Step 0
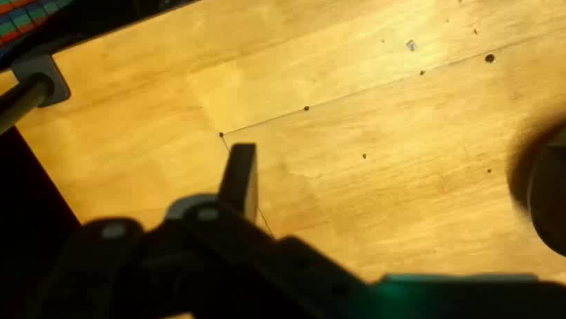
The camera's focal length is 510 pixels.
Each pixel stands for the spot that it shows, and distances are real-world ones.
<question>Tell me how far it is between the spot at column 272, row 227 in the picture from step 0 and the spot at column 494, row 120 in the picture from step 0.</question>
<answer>Close to 28.3cm.</answer>
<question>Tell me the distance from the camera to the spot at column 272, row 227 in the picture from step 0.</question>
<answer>Estimated at 62.3cm.</answer>
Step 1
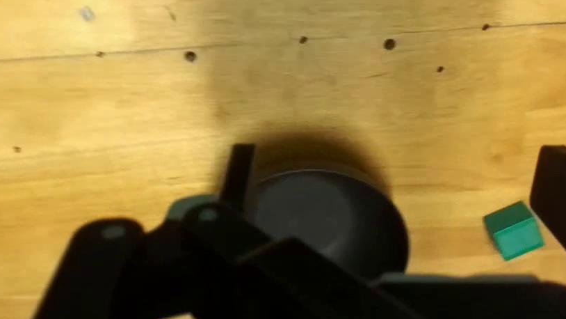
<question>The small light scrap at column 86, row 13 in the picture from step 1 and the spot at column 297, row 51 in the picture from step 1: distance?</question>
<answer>I get 16.5cm.</answer>
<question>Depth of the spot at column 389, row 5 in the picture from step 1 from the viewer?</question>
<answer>It's about 39.4cm away.</answer>
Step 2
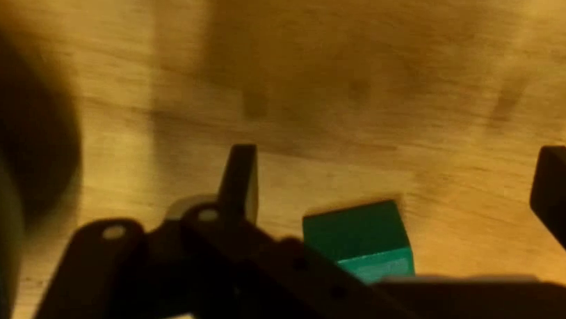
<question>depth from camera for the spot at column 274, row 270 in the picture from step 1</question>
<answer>I'd estimate 8.9cm.</answer>
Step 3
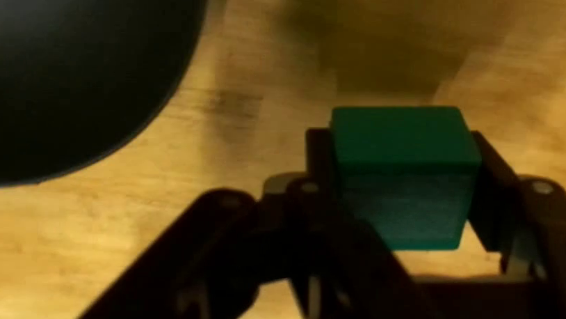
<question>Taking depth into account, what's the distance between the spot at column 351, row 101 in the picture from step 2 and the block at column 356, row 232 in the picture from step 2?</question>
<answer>Approximately 5.3cm.</answer>
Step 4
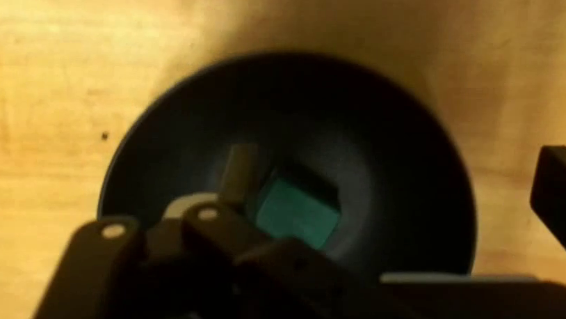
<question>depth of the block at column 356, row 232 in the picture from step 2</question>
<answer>Looks like 20.3cm.</answer>
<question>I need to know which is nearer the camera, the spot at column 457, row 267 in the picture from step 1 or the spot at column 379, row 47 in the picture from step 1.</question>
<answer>The spot at column 379, row 47 in the picture from step 1, it seems.</answer>
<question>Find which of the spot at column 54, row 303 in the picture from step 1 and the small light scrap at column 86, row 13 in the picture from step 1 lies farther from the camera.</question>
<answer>Probably the small light scrap at column 86, row 13 in the picture from step 1.</answer>
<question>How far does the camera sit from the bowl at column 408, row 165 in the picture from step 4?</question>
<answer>About 28.4cm from the camera.</answer>
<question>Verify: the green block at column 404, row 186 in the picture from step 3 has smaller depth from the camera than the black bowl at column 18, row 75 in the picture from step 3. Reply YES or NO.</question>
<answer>YES</answer>
